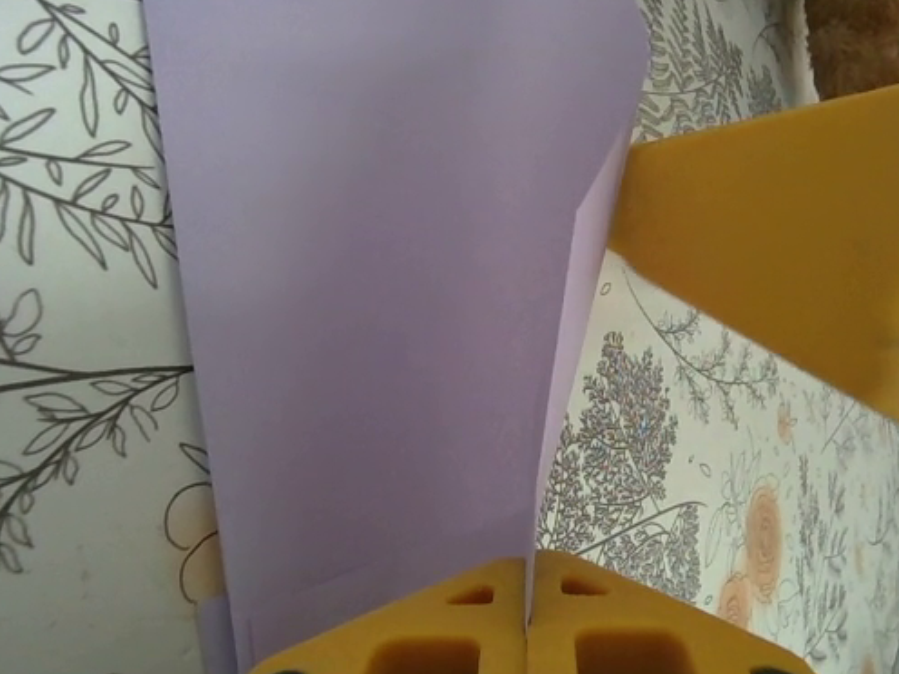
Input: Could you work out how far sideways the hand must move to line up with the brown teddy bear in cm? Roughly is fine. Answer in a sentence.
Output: The arm's lateral step to align the jaws with the brown teddy bear is 16 centimeters to the right.
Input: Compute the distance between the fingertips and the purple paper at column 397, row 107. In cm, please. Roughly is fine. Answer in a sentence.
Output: The gap between the jaw tips and the purple paper at column 397, row 107 is about 8 centimeters.
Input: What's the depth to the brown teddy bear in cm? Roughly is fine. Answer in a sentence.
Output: The z-distance from the camera to the brown teddy bear is 31 centimeters.
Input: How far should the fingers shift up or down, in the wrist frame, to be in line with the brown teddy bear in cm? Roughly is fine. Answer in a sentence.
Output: In the wrist view, the vertical jog that puts the tool tip in line with the brown teddy bear is 6 centimeters up.
